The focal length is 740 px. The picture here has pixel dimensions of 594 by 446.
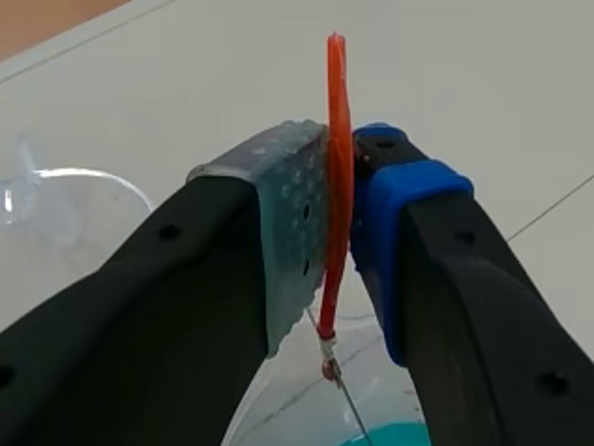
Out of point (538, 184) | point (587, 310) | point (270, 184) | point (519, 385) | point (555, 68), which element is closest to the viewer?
point (519, 385)

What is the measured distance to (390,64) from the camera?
396mm

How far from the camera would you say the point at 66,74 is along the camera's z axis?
426mm

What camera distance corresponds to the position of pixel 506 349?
69 mm

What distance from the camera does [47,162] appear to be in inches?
15.34

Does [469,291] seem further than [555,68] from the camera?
No

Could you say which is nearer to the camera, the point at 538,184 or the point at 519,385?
the point at 519,385

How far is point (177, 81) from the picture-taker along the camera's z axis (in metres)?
0.41

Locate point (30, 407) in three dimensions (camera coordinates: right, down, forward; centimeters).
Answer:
(-2.2, 1.5, 6.7)

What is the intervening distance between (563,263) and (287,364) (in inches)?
4.90

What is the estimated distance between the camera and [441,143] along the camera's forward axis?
0.36 metres

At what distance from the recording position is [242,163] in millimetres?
108

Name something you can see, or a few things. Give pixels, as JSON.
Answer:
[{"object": "orange handle", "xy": [336, 132]}]

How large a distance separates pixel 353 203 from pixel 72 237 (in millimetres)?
266

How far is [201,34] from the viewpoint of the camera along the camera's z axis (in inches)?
16.85

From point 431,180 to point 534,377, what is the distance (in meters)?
0.04

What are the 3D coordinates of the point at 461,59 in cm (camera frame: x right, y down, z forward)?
(9.1, -9.0, 39.1)

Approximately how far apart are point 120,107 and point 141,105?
11 mm
